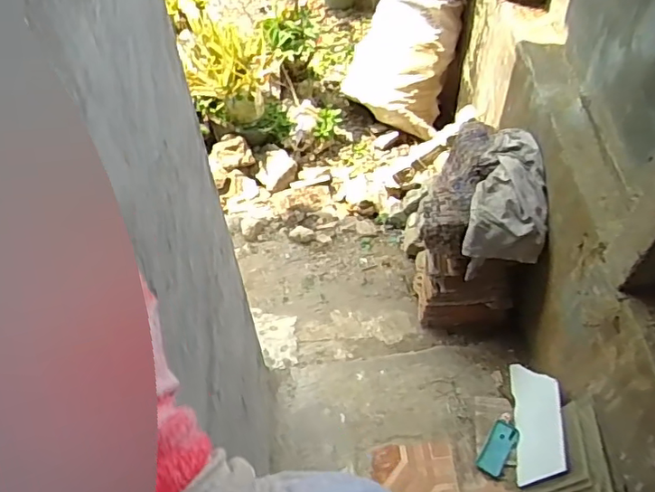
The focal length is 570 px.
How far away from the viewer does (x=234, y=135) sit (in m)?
2.507

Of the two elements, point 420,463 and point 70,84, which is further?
point 420,463

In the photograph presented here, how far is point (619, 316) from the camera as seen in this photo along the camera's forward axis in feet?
4.496

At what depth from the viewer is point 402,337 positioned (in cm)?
201.5

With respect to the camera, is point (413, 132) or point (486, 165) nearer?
point (486, 165)

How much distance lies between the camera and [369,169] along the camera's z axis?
2623mm

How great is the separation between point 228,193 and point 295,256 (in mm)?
457

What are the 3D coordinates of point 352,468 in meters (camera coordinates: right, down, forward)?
(0.078, 0.681, 1.739)

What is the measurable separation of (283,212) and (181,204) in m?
1.577

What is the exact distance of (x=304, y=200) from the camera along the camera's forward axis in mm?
2404

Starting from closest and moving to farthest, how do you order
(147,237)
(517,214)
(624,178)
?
(147,237) < (624,178) < (517,214)

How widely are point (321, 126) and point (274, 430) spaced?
1502mm

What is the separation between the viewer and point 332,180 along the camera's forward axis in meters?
2.553

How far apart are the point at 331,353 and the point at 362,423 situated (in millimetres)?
260

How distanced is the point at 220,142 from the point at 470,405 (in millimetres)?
1516

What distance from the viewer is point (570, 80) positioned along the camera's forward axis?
1.770m

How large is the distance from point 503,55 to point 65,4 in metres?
1.849

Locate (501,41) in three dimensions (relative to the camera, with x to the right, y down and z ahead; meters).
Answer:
(0.625, -0.733, 2.030)

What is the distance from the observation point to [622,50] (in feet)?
5.041

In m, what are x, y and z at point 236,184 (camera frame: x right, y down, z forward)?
(-0.397, -0.269, 2.463)

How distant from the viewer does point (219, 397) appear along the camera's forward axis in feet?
3.306

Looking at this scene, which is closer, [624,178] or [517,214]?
[624,178]

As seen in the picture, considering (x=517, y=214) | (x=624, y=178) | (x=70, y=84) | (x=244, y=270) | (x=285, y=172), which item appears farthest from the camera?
(x=285, y=172)
